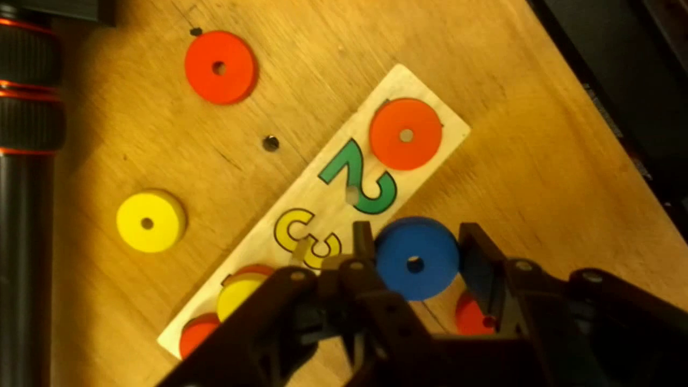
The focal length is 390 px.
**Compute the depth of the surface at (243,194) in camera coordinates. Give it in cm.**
Around 22.7cm.

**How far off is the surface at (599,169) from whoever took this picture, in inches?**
I'd estimate 8.7in.

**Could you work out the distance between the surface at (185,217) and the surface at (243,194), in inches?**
Approximately 1.5in.

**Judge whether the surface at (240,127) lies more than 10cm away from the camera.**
Yes

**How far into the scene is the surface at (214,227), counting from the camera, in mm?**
232mm, roughly.

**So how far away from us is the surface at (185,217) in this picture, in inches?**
9.1in.

